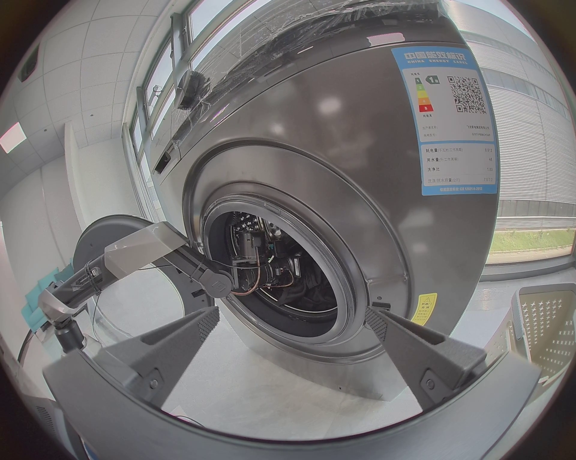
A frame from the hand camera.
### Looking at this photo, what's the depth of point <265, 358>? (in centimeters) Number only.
51.3

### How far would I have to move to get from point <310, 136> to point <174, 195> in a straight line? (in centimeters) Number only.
32.8

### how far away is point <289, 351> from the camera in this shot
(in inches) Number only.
13.4

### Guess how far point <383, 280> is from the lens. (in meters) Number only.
0.138

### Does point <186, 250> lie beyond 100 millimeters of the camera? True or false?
true

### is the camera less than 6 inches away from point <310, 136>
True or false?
true

